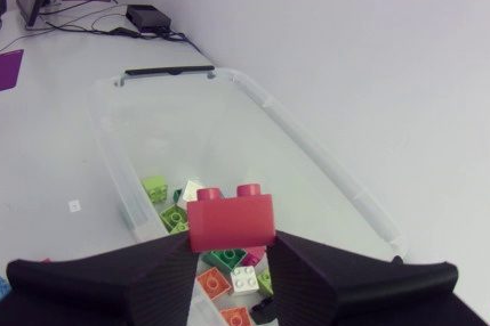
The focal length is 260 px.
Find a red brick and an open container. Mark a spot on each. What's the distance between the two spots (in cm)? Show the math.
Red brick: pixel (231, 217), depth ≈ 9.0 cm
Open container: pixel (304, 135), depth ≈ 25.8 cm
Difference in the image plane ≈ 8.7 cm
Depth difference = 25.8 − 9.0 = 16.8 cm
Total distance = √(difference in the image plane² + depth difference²) = √(8.7² + 16.8²) = 18.9 cm
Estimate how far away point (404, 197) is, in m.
0.415
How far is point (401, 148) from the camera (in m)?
0.407
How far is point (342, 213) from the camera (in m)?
0.233
